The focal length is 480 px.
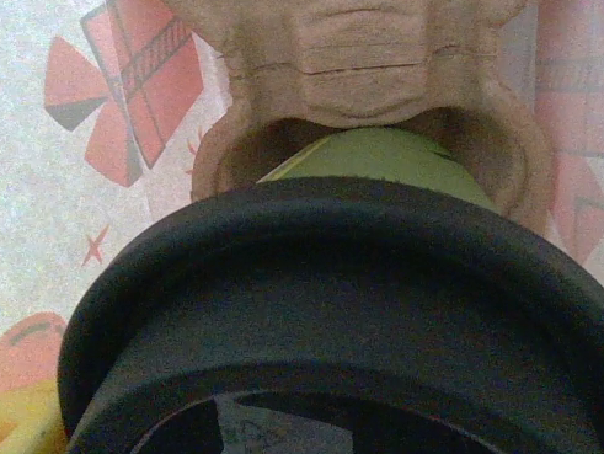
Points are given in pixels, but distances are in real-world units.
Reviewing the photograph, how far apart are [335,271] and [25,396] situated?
0.187ft

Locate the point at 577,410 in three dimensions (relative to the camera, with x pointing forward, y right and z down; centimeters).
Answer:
(5.8, 3.4, 2.3)

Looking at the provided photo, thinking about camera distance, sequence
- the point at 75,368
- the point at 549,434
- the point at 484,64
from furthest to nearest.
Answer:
the point at 484,64, the point at 75,368, the point at 549,434

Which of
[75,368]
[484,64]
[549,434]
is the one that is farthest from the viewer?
[484,64]

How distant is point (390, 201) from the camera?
0.061 metres

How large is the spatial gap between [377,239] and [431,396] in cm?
2.0

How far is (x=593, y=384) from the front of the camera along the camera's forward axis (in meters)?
0.065

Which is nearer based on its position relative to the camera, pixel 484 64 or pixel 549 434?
pixel 549 434

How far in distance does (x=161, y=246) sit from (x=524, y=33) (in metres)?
0.142

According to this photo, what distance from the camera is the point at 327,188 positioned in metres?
0.062

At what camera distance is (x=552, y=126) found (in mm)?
164

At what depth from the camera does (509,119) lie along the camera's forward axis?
13.0cm

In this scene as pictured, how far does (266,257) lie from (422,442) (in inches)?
1.25

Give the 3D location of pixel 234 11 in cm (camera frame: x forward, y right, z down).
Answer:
(12.4, -1.8, -5.7)

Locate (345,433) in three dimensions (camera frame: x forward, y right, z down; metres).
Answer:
(0.066, 0.006, 0.028)

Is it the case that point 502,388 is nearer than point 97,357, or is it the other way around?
point 502,388

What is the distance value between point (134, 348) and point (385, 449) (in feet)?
0.117

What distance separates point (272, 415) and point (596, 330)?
4.4cm

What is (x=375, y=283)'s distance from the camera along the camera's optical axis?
2.30 inches

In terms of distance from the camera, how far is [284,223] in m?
0.061

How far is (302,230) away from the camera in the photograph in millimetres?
62

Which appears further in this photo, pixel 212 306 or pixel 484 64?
pixel 484 64

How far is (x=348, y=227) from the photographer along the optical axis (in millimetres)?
60
